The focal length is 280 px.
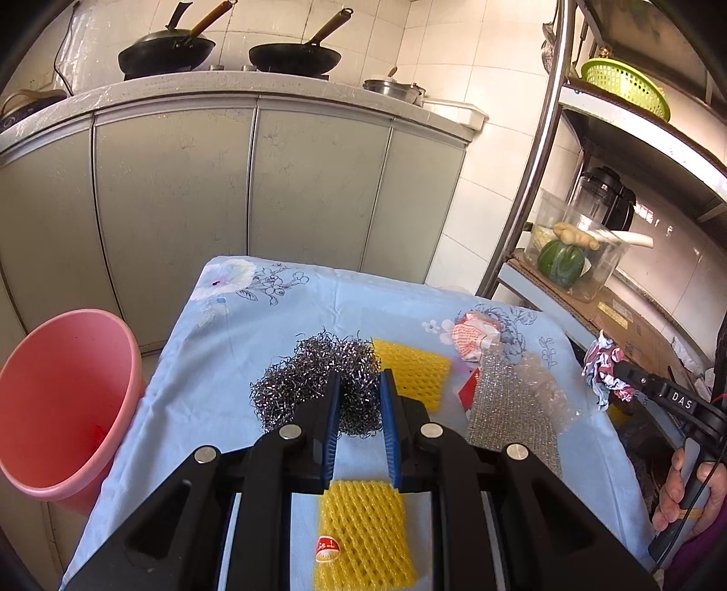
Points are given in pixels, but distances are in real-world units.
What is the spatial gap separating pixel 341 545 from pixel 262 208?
72.0cm

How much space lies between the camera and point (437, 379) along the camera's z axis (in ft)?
0.801

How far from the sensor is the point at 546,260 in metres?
0.446

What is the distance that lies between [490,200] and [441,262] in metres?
0.355

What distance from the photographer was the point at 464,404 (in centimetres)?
24.4

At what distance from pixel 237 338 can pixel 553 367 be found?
39.1 centimetres

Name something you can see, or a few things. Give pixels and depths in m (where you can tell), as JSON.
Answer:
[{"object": "red-white plastic bag", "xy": [472, 338], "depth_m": 0.275}, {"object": "grey steel wool scourer", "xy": [309, 381], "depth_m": 0.129}, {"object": "wad", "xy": [599, 368], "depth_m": 0.201}, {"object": "blue floral tablecloth", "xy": [254, 327], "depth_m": 0.270}, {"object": "silver scouring cloth", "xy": [508, 409], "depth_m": 0.185}, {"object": "pink bin", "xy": [59, 400]}]

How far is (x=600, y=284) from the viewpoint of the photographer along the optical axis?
1.364 feet

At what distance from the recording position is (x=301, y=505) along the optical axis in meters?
0.149

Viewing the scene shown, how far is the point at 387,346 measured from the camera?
0.263 meters

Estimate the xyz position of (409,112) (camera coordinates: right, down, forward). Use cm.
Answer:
(14.5, -59.0, 69.0)

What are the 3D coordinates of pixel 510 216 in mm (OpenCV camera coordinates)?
(296, -181, 478)

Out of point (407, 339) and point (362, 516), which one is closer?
point (362, 516)

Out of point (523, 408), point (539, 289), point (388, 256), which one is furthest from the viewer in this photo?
point (388, 256)

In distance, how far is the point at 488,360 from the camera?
22.9 centimetres

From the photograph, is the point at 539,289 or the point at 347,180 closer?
the point at 539,289

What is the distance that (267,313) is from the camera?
28.8 centimetres

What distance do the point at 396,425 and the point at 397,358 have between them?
174 millimetres
